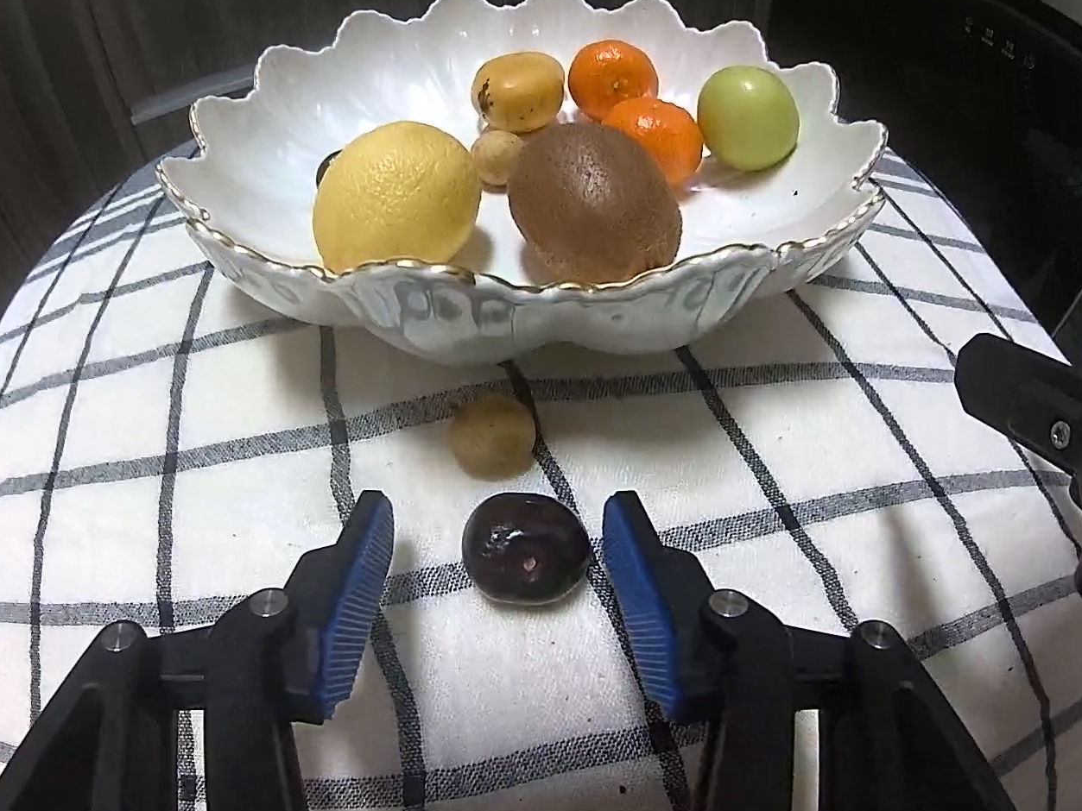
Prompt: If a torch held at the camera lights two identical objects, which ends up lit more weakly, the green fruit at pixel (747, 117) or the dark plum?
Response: the green fruit

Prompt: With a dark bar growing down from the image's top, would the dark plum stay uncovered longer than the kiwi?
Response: yes

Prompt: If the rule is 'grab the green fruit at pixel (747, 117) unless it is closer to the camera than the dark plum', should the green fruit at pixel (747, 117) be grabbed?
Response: yes

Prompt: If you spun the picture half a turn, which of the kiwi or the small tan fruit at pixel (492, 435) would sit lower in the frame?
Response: the kiwi

